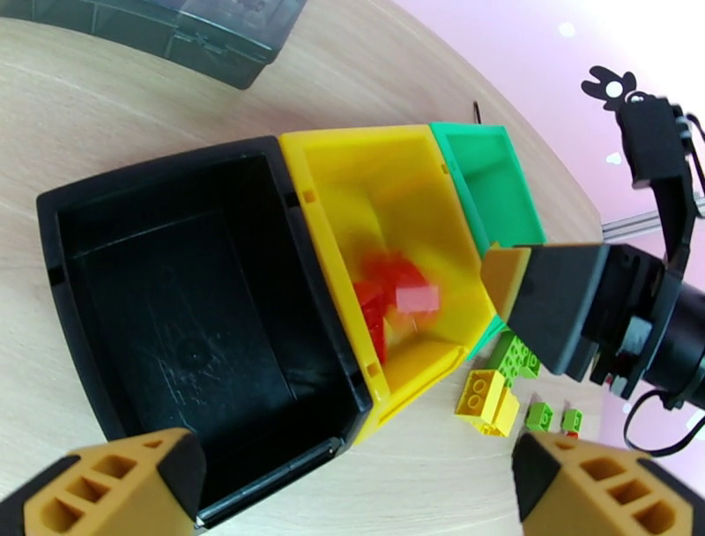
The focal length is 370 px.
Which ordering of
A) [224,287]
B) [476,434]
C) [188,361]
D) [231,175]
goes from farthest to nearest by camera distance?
[476,434]
[224,287]
[188,361]
[231,175]

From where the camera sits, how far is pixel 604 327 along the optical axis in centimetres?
13.3

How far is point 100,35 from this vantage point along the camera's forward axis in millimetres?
175

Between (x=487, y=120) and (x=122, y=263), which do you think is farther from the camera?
(x=487, y=120)

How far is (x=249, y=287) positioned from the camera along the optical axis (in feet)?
0.74

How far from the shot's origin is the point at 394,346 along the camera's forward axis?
287 mm

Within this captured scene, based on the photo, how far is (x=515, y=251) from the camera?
0.514 feet

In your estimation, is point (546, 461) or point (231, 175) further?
point (231, 175)

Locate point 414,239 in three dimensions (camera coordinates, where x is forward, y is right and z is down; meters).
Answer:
(0.275, 0.044, -0.026)

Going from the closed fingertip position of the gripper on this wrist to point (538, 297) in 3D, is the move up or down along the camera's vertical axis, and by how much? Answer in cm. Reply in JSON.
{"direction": "up", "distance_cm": 3.8}

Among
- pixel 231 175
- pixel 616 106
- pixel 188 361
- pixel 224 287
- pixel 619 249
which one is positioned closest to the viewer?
pixel 619 249

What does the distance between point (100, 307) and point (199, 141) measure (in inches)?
4.99

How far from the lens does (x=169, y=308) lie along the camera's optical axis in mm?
196

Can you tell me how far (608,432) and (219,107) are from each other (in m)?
0.89

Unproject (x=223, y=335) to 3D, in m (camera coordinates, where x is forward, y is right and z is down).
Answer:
(0.213, -0.080, 0.037)

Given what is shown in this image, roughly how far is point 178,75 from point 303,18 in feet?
0.51

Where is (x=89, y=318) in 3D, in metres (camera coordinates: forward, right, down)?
(0.164, -0.148, 0.024)

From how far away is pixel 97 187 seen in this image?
11.7 centimetres

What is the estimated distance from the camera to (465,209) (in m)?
0.25

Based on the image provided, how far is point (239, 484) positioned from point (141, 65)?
0.923 feet

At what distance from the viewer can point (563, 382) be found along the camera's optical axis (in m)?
0.47

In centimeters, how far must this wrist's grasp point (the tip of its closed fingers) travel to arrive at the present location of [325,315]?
8.6

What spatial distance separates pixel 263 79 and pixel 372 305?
0.20 metres

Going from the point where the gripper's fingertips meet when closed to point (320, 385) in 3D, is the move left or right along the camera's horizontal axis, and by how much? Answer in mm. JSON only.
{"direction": "left", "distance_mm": 22}

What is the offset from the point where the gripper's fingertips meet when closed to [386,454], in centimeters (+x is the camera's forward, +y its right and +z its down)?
(17.8, 2.2, 9.3)

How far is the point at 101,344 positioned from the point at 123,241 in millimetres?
61

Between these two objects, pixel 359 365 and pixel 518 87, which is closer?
pixel 359 365
